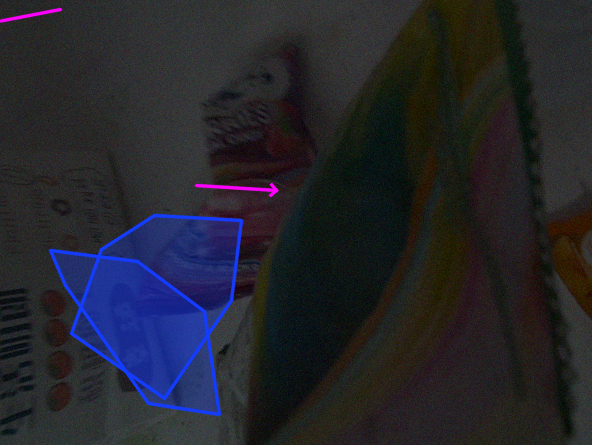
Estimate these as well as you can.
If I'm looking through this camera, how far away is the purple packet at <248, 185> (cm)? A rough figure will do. ~21 cm
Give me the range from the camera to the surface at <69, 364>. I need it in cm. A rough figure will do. ~27 cm
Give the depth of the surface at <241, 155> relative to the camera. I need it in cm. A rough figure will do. ~21 cm
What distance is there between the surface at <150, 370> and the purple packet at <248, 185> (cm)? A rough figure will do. ~18 cm
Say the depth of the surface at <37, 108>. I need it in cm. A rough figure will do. ~43 cm
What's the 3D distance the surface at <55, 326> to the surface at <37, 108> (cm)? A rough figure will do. ~25 cm
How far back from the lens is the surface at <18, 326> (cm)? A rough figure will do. ~25 cm
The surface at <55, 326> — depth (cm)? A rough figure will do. ~27 cm
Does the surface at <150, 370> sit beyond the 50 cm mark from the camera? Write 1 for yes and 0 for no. 0
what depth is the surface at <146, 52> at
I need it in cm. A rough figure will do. ~35 cm
